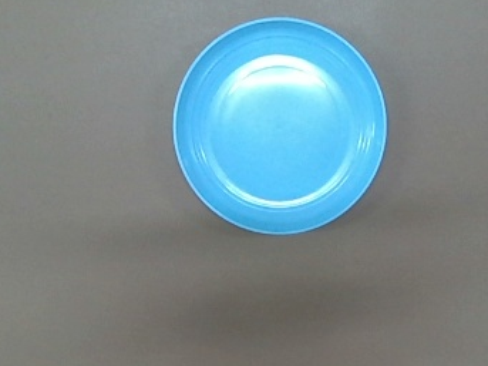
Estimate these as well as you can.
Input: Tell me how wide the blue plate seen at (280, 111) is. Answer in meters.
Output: ~0.197 m
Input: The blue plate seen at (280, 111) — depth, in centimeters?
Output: ~52.4 cm
